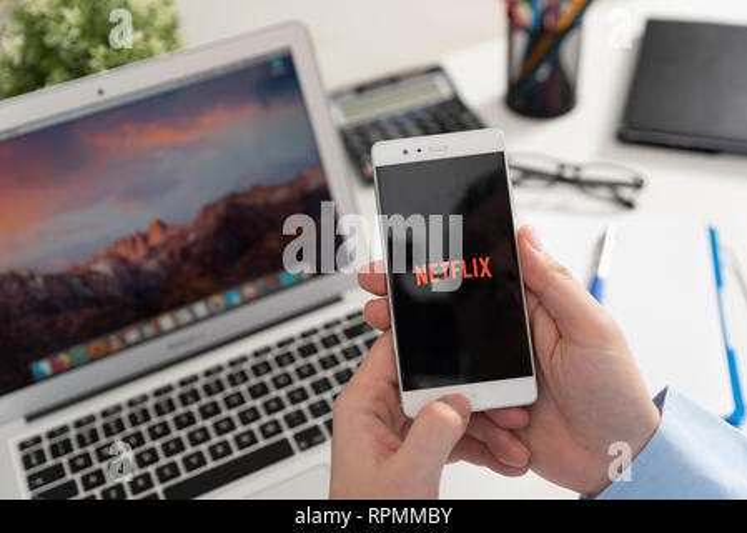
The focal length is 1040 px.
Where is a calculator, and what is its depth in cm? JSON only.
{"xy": [398, 112], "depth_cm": 90.0}
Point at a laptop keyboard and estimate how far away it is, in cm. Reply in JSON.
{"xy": [205, 422], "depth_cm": 72.2}
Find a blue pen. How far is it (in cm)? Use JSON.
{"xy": [603, 264], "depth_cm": 77.1}
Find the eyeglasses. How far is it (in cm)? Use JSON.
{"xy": [579, 177], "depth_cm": 85.7}
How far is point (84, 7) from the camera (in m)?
0.756
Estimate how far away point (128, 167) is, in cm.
71.7
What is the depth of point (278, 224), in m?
0.761
